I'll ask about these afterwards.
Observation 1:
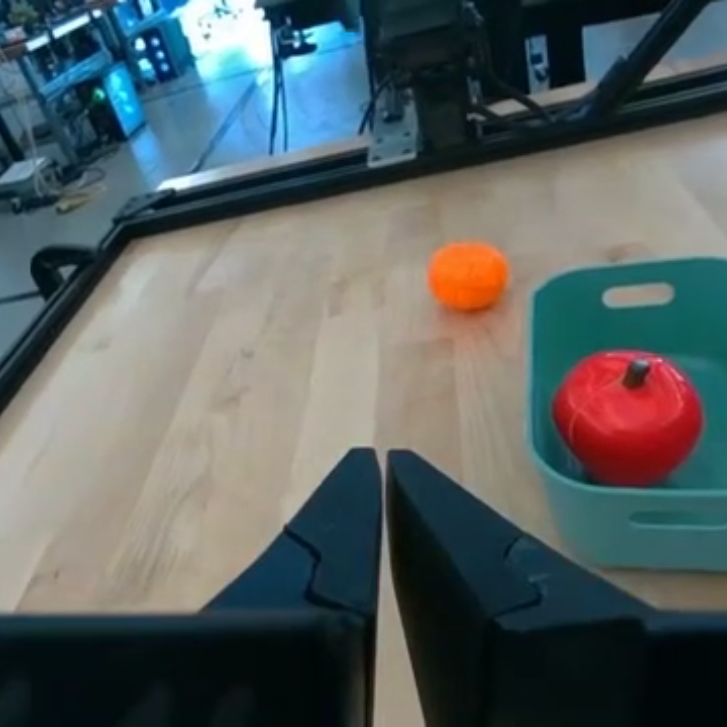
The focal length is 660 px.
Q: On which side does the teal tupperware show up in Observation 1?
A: right
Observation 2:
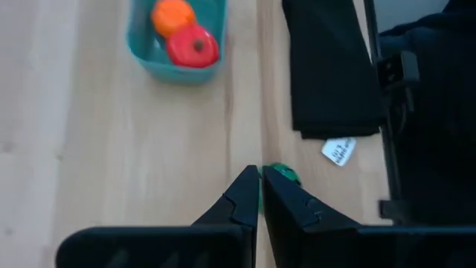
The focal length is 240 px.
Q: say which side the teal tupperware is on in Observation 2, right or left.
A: left
